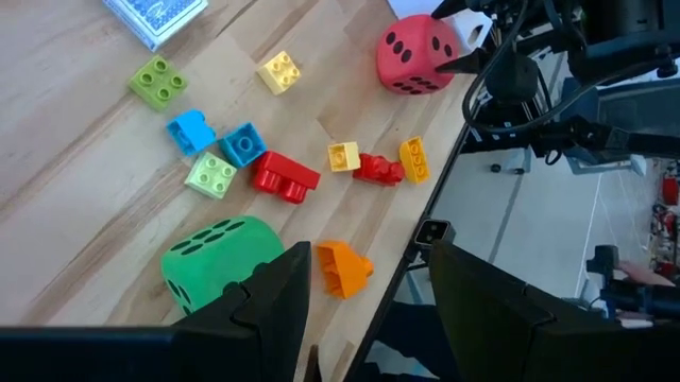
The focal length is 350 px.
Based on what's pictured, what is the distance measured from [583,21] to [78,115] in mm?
428

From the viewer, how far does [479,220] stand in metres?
2.244

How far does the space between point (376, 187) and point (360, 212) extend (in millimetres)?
45

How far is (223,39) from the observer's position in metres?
0.335

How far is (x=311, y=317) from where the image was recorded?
393 millimetres

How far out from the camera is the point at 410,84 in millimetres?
461

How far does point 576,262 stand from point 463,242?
6.790ft

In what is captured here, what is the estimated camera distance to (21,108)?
240mm

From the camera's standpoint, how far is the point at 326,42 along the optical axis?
16.46 inches

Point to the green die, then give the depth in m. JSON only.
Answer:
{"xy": [218, 260], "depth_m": 0.251}

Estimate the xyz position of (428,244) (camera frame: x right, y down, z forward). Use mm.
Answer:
(120, 71, 482)

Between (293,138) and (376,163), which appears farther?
(376,163)

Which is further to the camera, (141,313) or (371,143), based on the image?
(371,143)

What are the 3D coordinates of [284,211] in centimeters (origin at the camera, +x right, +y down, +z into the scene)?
(-6.4, 1.9, 37.4)

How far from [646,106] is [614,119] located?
0.165m

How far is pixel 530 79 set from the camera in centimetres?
35.8

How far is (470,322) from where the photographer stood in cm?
8.0
